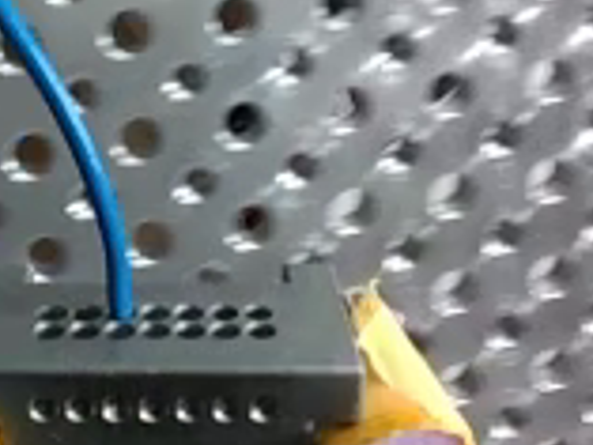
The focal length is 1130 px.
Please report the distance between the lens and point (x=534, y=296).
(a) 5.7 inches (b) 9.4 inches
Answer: (b)
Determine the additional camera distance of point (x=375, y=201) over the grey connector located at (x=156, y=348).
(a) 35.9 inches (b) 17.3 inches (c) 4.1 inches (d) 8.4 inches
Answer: (c)
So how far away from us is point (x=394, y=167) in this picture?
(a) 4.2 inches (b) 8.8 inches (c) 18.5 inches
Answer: (b)
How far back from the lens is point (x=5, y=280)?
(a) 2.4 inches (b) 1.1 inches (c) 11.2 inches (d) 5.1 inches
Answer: (d)
